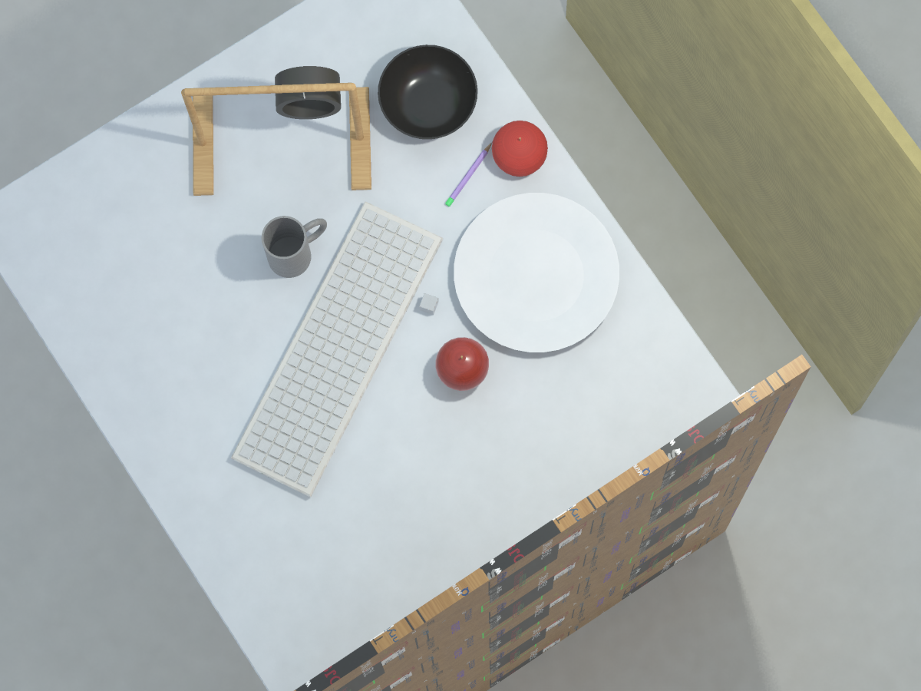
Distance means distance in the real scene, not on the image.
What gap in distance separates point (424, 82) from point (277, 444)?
1.963 feet

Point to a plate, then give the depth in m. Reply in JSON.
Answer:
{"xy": [536, 272], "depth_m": 3.778}

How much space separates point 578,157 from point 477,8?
35.0 centimetres

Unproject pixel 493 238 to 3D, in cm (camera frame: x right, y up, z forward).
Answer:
(5.0, 15.9, 378.7)

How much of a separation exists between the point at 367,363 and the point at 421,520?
0.244 meters

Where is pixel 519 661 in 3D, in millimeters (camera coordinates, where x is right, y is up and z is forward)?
(102, -542, 4374)

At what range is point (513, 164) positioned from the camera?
3757mm

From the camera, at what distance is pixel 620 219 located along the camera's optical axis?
15.342ft

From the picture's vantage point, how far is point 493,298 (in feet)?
12.363

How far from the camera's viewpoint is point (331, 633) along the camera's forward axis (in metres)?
3.657

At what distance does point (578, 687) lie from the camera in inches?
176.05

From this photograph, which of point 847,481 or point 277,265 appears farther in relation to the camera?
point 847,481

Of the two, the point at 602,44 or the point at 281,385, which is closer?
the point at 281,385

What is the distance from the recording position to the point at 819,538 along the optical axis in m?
4.530

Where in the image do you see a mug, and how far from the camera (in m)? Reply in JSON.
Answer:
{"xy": [289, 244], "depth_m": 3.793}

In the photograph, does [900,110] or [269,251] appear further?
[900,110]

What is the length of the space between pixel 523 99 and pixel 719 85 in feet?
1.393

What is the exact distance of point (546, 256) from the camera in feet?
12.414

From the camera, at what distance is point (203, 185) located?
3.809 m
